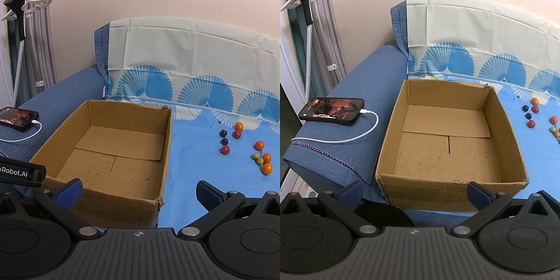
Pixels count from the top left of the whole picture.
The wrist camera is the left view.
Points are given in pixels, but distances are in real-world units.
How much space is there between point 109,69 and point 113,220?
0.681 m

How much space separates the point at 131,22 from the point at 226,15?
0.488 m

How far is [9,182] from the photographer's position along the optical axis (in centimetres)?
11.1

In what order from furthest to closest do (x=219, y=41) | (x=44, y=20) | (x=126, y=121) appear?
(x=44, y=20), (x=219, y=41), (x=126, y=121)

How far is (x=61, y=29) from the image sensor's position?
0.874m

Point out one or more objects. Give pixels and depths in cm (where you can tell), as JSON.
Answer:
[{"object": "open cardboard box", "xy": [166, 147]}, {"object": "white stand", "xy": [19, 62], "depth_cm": 64.3}]

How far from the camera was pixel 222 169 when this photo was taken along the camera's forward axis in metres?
0.481

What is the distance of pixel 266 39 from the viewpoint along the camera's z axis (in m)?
0.560

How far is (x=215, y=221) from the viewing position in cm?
6.3

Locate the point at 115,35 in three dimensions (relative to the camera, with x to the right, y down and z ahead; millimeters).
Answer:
(-116, -492, 711)

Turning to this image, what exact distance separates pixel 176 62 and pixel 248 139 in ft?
1.471

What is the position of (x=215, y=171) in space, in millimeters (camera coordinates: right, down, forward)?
(225, 94, 475)

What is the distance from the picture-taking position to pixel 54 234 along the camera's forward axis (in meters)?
0.051

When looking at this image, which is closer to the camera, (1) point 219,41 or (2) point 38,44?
(1) point 219,41

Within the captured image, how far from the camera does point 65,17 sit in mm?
824

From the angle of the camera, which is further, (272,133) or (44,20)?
(44,20)

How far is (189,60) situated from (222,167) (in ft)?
1.590

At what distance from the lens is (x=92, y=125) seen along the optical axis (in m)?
0.605
